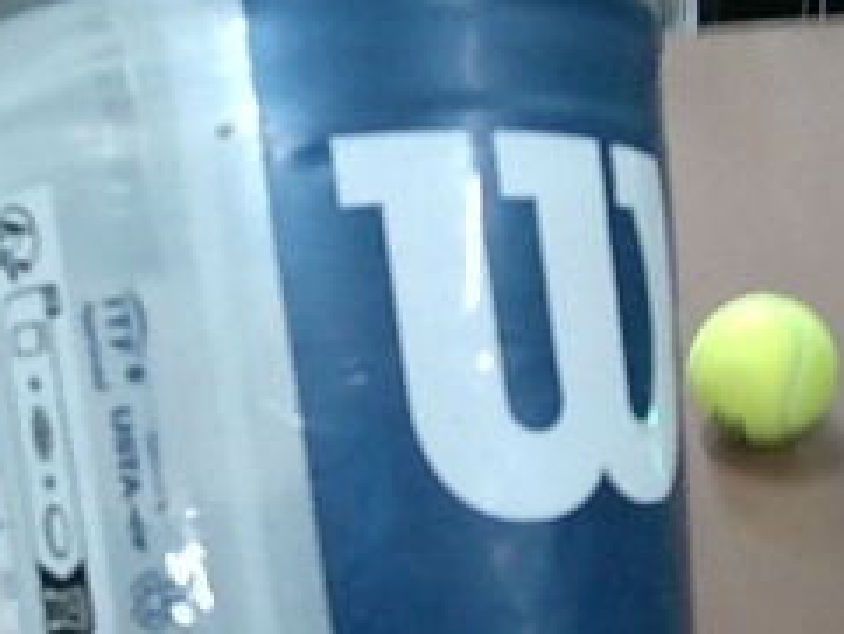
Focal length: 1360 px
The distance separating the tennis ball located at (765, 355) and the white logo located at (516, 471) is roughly 53.2 cm.
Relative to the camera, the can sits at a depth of 10.0 cm.
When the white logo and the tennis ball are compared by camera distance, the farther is the tennis ball.
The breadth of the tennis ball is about 6.8 cm.
